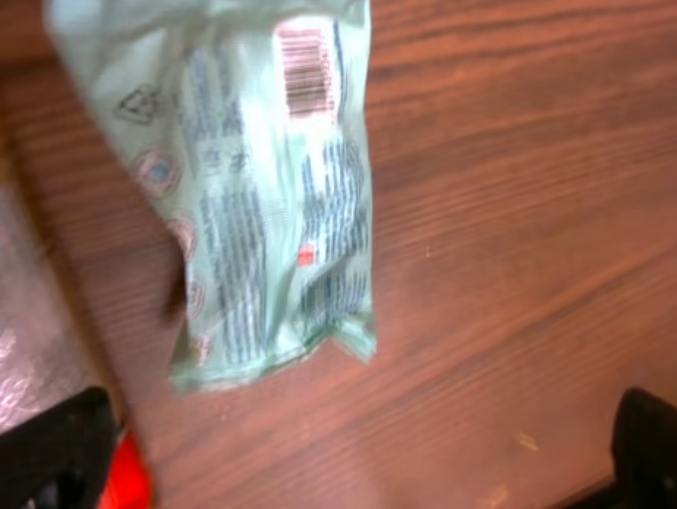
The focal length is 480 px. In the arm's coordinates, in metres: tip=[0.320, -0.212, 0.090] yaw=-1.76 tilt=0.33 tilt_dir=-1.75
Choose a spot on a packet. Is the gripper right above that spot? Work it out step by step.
Packet: at (268, 187)
Spot straight below the gripper: (288, 264)
Offset right in the image ≈ -0.004 m
Offset up in the image ≈ 0.026 m
Image right, in the arm's axes = (cos(yaw), sin(yaw)) = (cos(-1.76), sin(-1.76)) = (-0.188, -0.982)
Image up, in the arm's axes = (-sin(yaw), cos(yaw)) = (0.982, -0.188)
Move = offset right * image right + offset up * image up = -0.004 * (-0.188, -0.982) + 0.026 * (0.982, -0.188) = (0.026, -0.001) m
Goal = tip + move = (0.320, -0.212) + (0.026, -0.001) = (0.346, -0.213) m
Distance to move = sqrt(0.026^2 + (-0.001)^2) = 0.026 m
Lined up (within 0.02 m)? 0.026 >= 0.02, so no
